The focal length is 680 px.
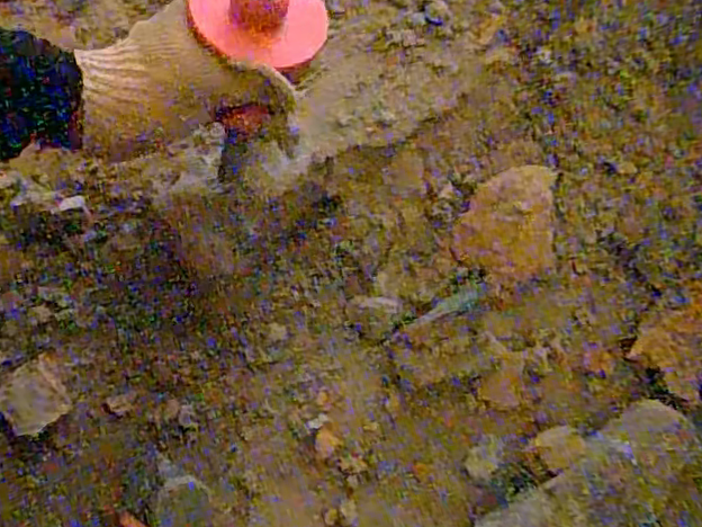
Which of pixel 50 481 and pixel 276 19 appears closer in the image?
pixel 276 19

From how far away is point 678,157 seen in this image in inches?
22.84

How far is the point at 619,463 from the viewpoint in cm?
46.3

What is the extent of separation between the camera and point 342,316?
1.696 feet

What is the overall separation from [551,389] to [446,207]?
15.5 cm

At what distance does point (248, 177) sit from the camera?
0.475 meters

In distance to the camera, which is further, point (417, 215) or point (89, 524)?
point (417, 215)

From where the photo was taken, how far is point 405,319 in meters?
0.516

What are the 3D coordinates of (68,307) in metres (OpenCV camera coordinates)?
(-0.211, 0.033, 0.488)

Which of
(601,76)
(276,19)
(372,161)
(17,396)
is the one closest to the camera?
(276,19)

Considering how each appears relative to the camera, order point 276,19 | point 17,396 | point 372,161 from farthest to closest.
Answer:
point 372,161
point 17,396
point 276,19

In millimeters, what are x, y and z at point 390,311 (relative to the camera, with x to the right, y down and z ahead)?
(29, 36, 519)

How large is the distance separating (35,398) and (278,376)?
175 mm

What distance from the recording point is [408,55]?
0.536 meters

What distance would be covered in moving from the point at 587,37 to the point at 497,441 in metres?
0.333

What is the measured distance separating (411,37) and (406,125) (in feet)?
0.241

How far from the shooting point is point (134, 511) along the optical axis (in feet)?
1.545

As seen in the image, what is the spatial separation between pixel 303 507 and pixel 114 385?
16.3 centimetres

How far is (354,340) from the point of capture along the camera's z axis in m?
0.515

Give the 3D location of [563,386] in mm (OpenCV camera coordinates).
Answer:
(154, 91, 521)

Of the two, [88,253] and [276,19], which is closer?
[276,19]

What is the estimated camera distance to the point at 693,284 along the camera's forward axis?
1.784 ft

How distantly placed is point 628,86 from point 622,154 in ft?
0.198
